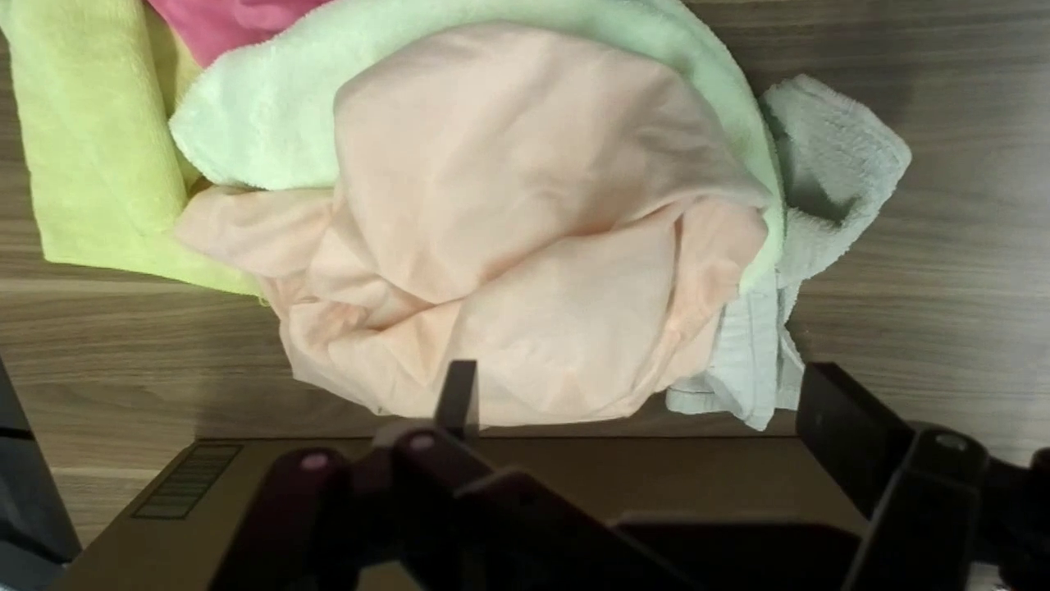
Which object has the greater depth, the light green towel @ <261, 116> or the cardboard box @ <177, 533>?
cardboard box
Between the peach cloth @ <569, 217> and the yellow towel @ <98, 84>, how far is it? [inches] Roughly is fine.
11
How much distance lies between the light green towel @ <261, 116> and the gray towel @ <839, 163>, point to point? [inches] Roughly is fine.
11
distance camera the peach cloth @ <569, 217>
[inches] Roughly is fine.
10
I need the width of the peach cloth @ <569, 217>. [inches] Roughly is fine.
8
